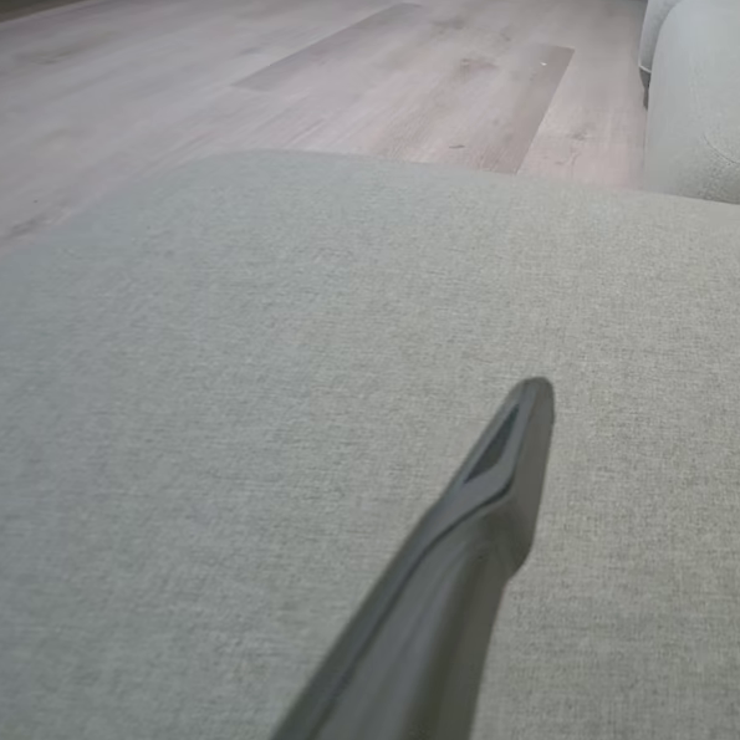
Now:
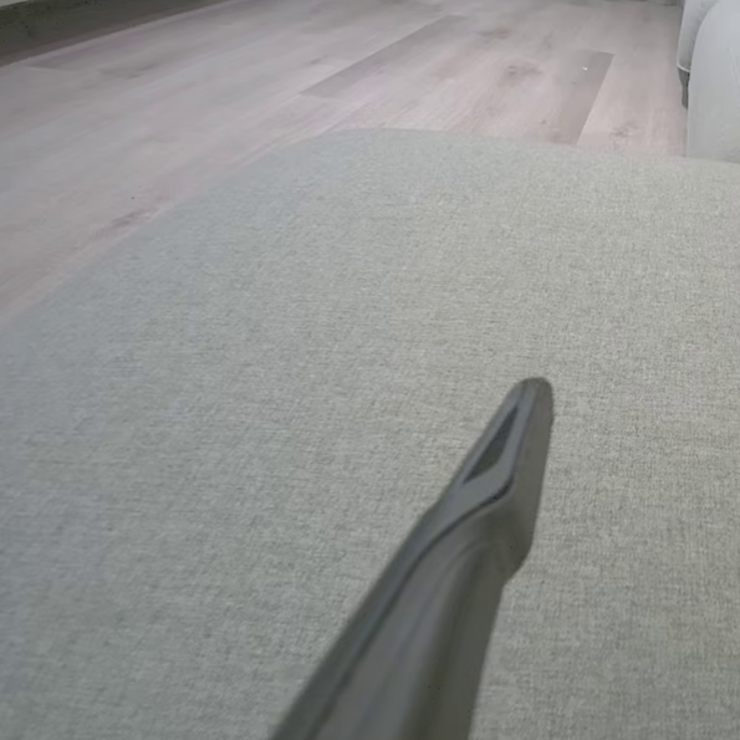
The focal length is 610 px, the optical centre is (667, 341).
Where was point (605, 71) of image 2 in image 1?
[564, 68]
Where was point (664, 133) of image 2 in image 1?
[624, 136]
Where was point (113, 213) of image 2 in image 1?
[11, 218]
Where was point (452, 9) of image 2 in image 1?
out of view
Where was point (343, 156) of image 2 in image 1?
[215, 192]
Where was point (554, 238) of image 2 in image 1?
[450, 313]
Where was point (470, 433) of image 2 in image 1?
[293, 632]
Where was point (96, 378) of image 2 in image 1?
out of view
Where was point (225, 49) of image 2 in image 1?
[154, 33]
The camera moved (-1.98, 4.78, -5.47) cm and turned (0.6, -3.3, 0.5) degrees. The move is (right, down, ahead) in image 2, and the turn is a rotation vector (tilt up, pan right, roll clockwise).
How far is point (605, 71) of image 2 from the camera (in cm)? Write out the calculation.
In image 1: (564, 68)
Lens distortion: small
Without the rotation = (564, 68) rotated by (-0.6, 3.3, -0.5) degrees = (598, 79)
Parallax in y = 79 - 71 = 8 px, too small to triangulate
Depth ≈ 211.1 cm
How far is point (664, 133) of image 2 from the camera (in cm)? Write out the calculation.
In image 1: (624, 136)
Lens distortion: small
Without the rotation = (624, 136) rotated by (-0.6, 3.3, -0.5) degrees = (658, 144)
Parallax in y = 144 - 133 = 11 px
Pixels from centre = 144 - 341 = -197 px
Depth = (focal length * move down - pixels from centre * move ahead) / parallax = (610 * 4.78 - (-197) * (-5.47)) / 11 = (2915.8 - 1077.59) / 11 = 1838.21 / 11 = 167.1 cm
